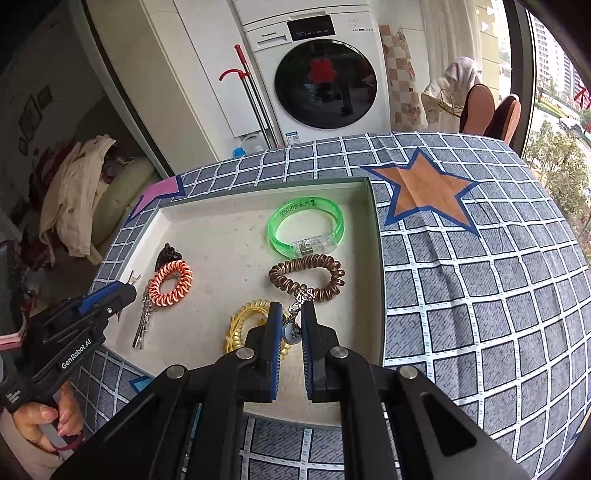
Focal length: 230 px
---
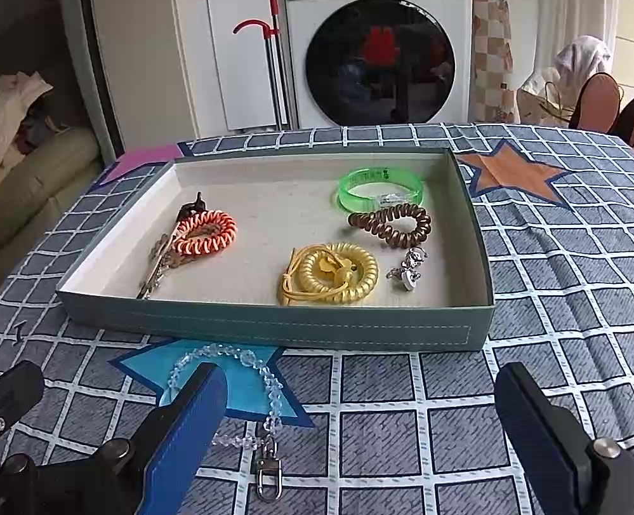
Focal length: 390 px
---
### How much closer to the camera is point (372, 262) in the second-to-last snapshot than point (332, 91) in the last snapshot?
1051 mm

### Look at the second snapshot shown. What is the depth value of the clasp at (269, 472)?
163 mm

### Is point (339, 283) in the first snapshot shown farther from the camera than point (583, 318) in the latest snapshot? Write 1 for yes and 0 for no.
0

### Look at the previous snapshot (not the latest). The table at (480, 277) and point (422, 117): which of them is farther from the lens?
point (422, 117)

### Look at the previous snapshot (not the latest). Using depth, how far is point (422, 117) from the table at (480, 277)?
1241 mm

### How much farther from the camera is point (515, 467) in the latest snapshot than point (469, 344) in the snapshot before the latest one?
26 mm

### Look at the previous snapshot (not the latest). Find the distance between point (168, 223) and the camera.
307 mm

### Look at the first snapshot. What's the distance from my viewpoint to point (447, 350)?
125 mm

